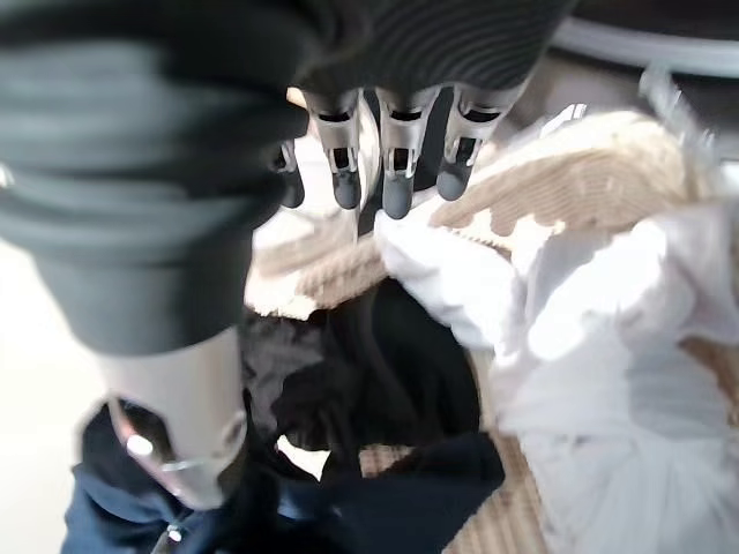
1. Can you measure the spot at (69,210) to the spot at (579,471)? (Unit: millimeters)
260 millimeters
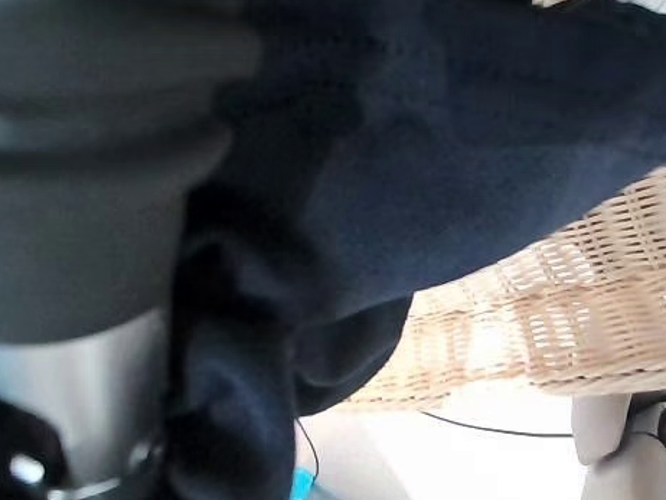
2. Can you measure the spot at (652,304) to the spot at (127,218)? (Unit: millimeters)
297 millimeters
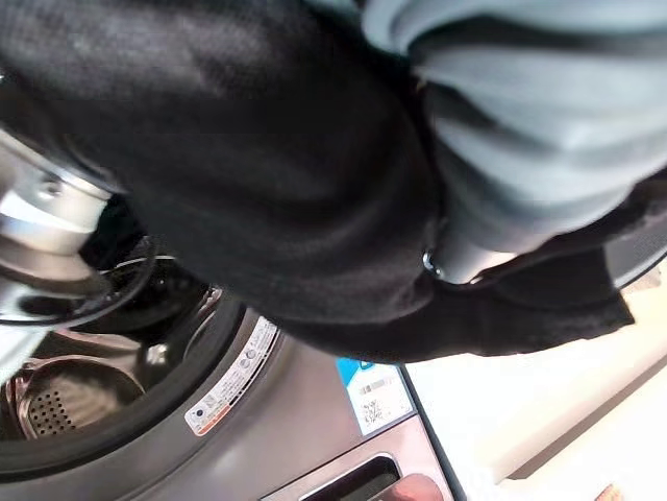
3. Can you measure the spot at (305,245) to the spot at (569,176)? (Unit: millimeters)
54 millimeters
